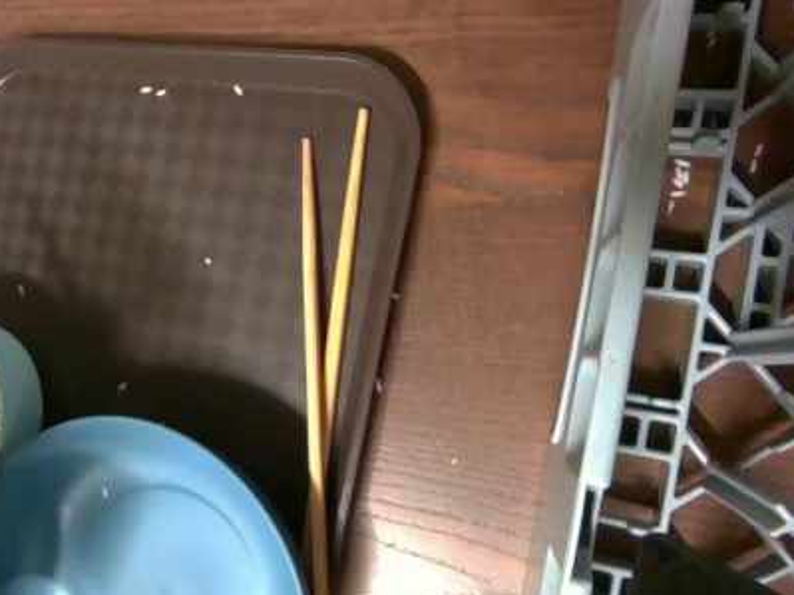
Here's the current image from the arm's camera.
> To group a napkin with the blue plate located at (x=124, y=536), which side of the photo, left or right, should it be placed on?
Left.
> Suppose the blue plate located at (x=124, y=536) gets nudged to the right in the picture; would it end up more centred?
Yes.
